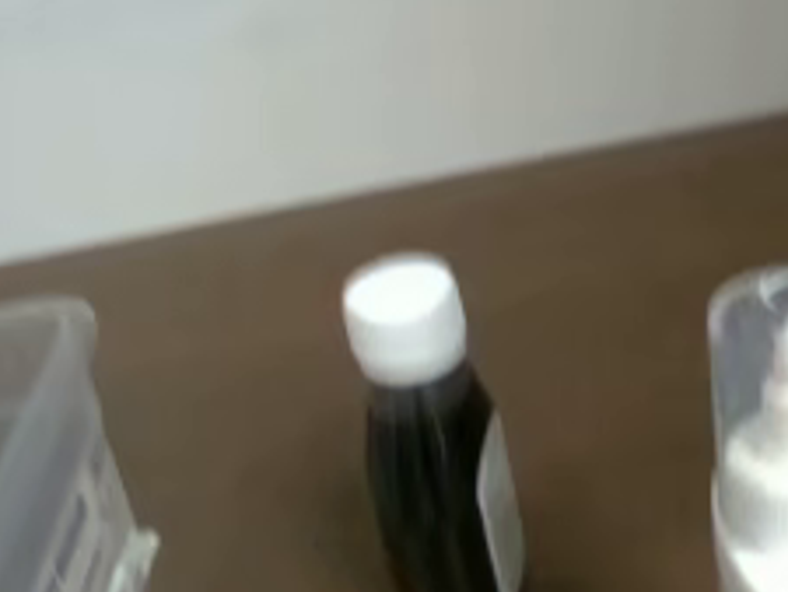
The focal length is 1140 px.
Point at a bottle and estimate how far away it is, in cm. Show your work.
Position in the image: (443, 488)
Opposite edges: (369, 466), (503, 441)
Apparent span = √((503 − 369)² + (466 − 441)²) = 136 px
Real span ≈ 3.9 cm
Distance from the camera = focal length × real span / apparent span = 1140 × 3.9 / 136 = 32.7 cm
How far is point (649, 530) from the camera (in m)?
0.35
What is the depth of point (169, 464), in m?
0.44
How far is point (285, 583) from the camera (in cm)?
36.8
